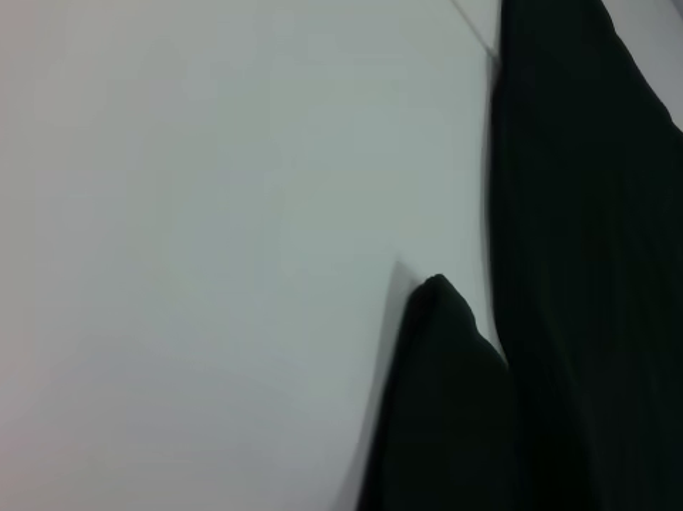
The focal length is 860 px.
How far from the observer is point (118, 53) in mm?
203

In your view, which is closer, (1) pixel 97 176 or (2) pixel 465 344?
(1) pixel 97 176

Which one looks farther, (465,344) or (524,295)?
(524,295)

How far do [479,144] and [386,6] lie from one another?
7.1 centimetres

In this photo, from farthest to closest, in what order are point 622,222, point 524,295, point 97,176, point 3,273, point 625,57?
point 625,57, point 622,222, point 524,295, point 97,176, point 3,273

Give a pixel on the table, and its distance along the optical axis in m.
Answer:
(138,251), 0.185 m

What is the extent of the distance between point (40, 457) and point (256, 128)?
11.9 cm

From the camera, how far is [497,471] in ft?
0.902

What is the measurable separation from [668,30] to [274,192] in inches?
29.33

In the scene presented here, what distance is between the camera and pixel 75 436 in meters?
0.155

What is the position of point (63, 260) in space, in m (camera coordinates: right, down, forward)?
(-0.054, 0.001, 0.167)

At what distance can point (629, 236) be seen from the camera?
0.480 meters

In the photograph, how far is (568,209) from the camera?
419mm

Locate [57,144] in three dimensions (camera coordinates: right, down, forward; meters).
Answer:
(-0.059, -0.023, 0.177)

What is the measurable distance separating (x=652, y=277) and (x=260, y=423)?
1.134 feet

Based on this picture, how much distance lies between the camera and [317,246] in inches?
9.55

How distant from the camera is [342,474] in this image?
0.214 metres

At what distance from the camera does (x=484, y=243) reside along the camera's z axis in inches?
13.28
